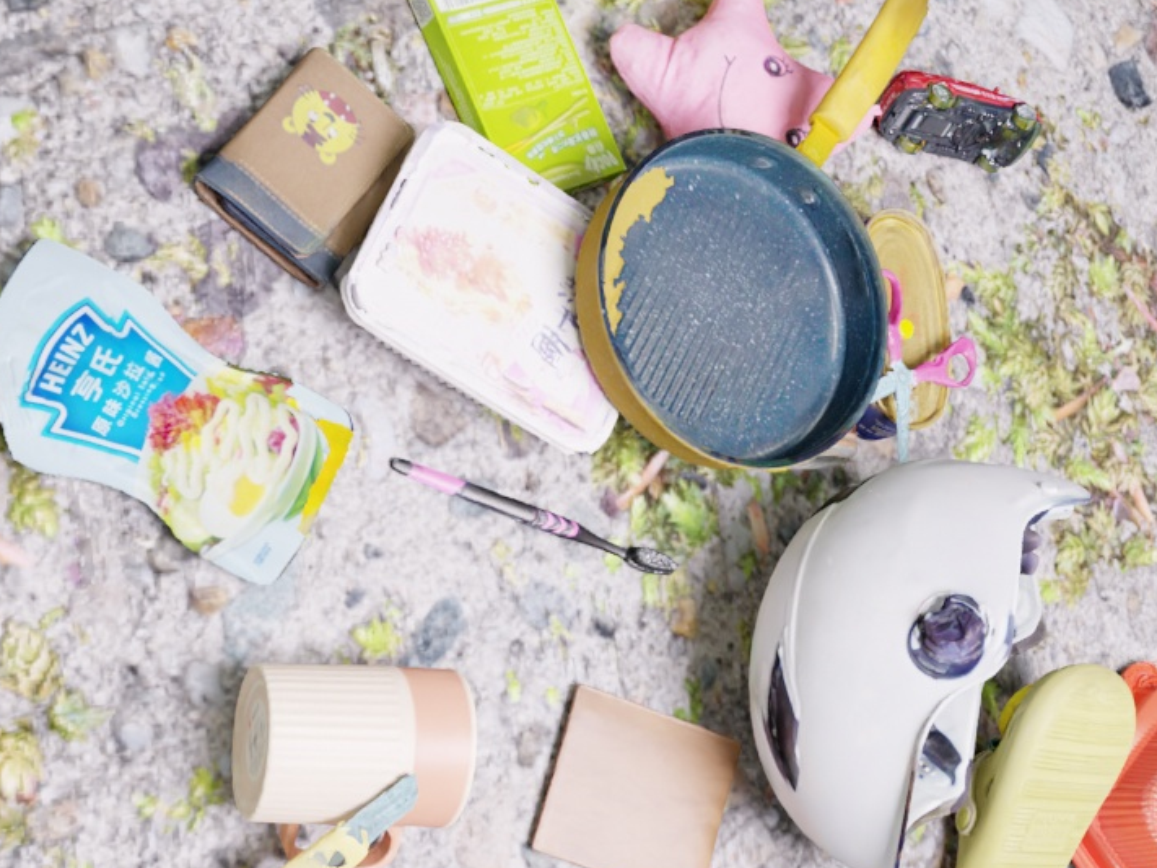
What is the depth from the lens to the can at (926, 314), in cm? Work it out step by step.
Edges: (883, 209), (934, 424)
Physical size across the line of sight ≈ 14.6 cm
Apparent size = √((934 - 883)² + (424 - 209)²) = 221 px
Focal length ≈ 1490 px
Depth = focal length · physical size / apparent size = 1490 · 14.6 / 221 = 98.4 cm
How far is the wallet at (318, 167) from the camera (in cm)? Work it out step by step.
Edges: (370, 87), (243, 236)
Physical size across the line of sight ≈ 10.8 cm
Apparent size = √((370 - 243)² + (236 - 87)²) = 196 px
Depth = focal length · physical size / apparent size = 1490 · 10.8 / 196 = 82.1 cm
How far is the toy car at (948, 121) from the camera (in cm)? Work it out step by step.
Edges: (878, 101), (1036, 139)
Physical size across the line of sight ≈ 11.3 cm
Apparent size = √((1036 - 878)² + (139 - 101)²) = 163 px
Depth = focal length · physical size / apparent size = 1490 · 11.3 / 163 = 103.3 cm
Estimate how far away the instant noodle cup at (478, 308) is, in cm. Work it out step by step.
Edges: (352, 256), (616, 424)
Physical size across the line of sight ≈ 17.9 cm
Apparent size = √((616 - 352)² + (424 - 256)²) = 313 px
Depth = focal length · physical size / apparent size = 1490 · 17.9 / 313 = 85.2 cm
